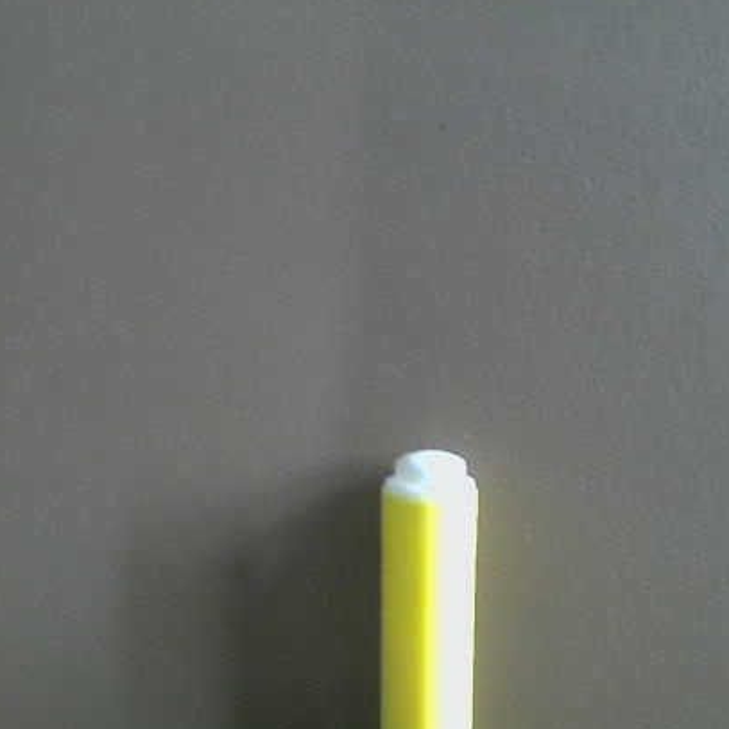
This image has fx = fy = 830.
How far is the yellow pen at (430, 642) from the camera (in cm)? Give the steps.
Real size ≈ 1.6 cm
Opposite edges: (383, 642), (474, 643)
Apparent size = sqrt((474 - 383)^2 + (643 - 642)^2) = 91 px
Depth = focal length * real size / apparent size = 830 * 1.6 / 91 = 14.6 cm
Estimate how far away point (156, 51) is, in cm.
14.5
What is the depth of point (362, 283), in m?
0.15
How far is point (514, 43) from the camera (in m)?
0.14
